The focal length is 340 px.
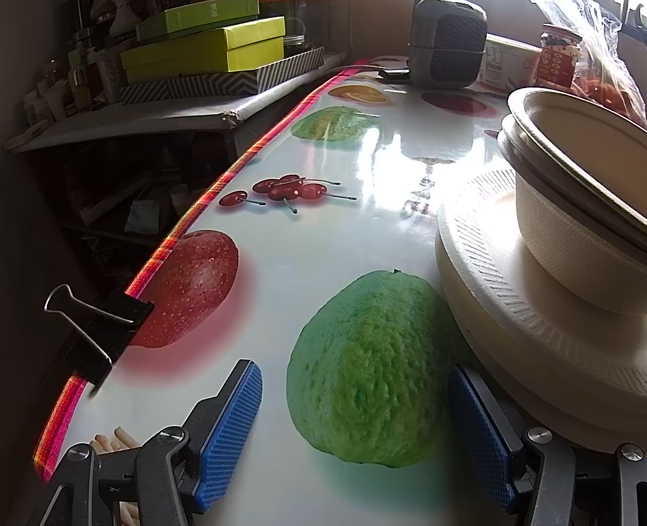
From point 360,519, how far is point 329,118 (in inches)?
12.40

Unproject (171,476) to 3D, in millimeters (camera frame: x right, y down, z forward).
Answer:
(-35, 47, 61)

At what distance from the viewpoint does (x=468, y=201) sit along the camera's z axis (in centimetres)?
15.8

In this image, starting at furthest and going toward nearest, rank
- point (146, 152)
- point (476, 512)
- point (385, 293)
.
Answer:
1. point (146, 152)
2. point (385, 293)
3. point (476, 512)

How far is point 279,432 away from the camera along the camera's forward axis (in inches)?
4.28

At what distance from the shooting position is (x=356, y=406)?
114 millimetres

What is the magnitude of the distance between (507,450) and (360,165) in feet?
0.688

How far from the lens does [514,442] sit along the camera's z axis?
2.56 inches

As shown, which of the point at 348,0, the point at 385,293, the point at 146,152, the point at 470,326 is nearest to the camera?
the point at 470,326

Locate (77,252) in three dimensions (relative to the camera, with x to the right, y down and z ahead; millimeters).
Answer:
(-710, -38, 803)

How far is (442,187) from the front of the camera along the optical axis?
0.215m

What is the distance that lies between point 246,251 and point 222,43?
0.373 meters

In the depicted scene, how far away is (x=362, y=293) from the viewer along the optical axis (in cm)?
15.3

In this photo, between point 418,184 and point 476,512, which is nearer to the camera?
point 476,512

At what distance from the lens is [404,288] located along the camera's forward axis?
0.153 m

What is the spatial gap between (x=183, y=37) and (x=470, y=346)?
0.527 m

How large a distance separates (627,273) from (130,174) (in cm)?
91.9

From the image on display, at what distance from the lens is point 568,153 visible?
14.0 centimetres

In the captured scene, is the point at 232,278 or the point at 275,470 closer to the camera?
the point at 275,470

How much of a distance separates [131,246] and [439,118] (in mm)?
742

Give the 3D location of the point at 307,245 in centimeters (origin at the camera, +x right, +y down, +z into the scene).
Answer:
(-0.8, -0.9, 17.8)

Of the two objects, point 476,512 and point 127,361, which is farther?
point 127,361

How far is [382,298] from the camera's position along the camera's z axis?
15.0 centimetres
